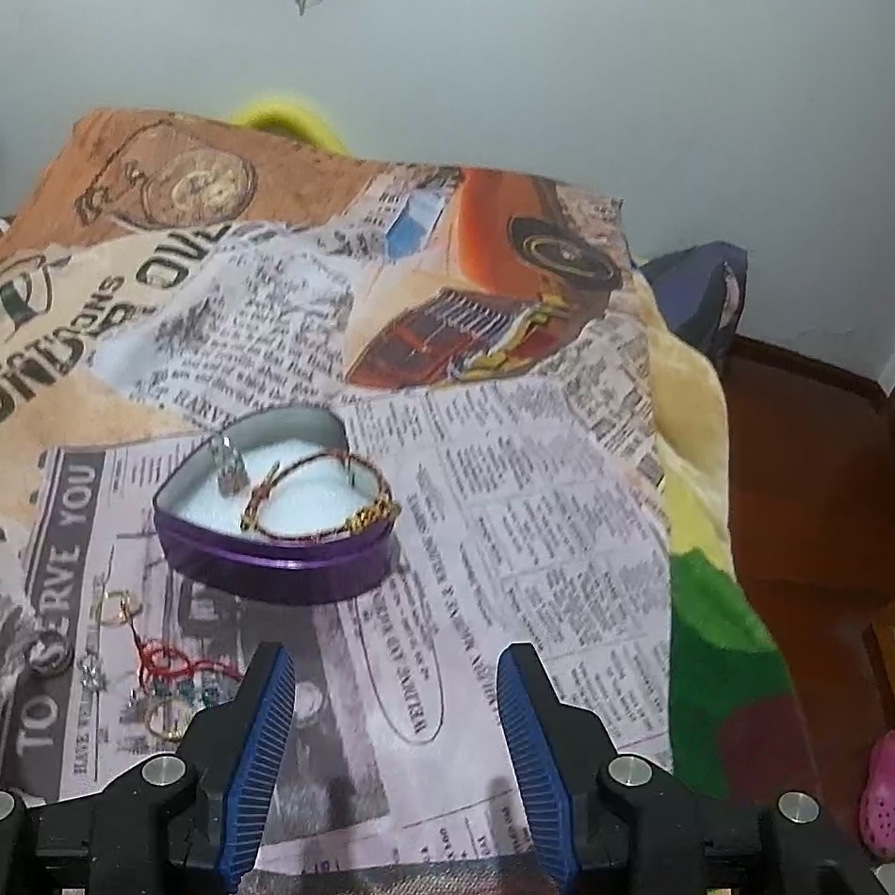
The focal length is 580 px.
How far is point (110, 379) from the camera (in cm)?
31.3
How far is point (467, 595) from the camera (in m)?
0.241
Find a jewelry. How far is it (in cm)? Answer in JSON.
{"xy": [383, 509], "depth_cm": 22.3}
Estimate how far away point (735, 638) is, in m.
0.239
